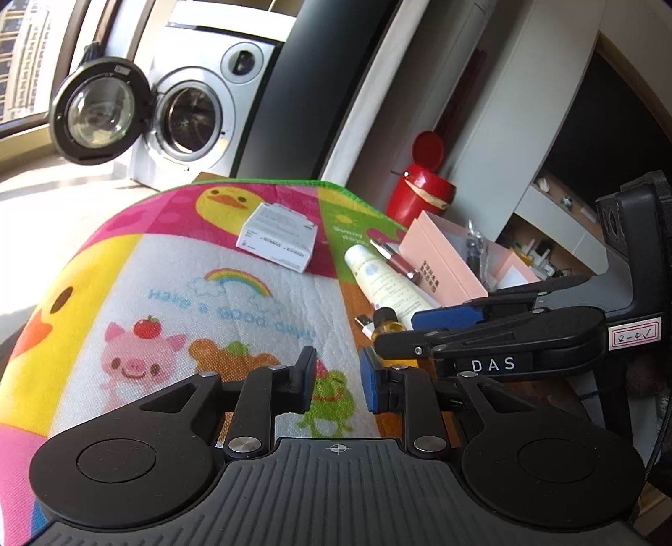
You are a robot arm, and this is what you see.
The depth of the spot at pixel (421, 12) is 33 inches.
Measured in 3D, the distance from the spot at pixel (421, 12) to the spot at pixel (338, 274) is 46 inches.
Looking at the spot at pixel (289, 326) and the spot at pixel (135, 174), the camera sits closer to the spot at pixel (289, 326).
From the viewpoint of this photo, the spot at pixel (103, 255) is 9 inches away.
In this image, the depth of the spot at pixel (497, 108) is roughly 53 inches.
The nearer to the camera, of the spot at pixel (122, 335) and the spot at pixel (338, 274), is the spot at pixel (122, 335).
As the crow flies, the spot at pixel (103, 255) to the spot at pixel (135, 174) is 57 inches.
